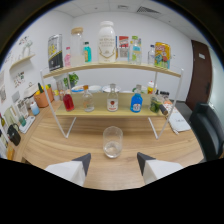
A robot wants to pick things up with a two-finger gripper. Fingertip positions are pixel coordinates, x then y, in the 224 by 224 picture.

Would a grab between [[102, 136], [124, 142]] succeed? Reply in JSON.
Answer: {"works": true}

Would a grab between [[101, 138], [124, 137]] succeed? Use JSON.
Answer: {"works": true}

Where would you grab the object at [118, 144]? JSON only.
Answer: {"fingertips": [[100, 139], [125, 138]]}

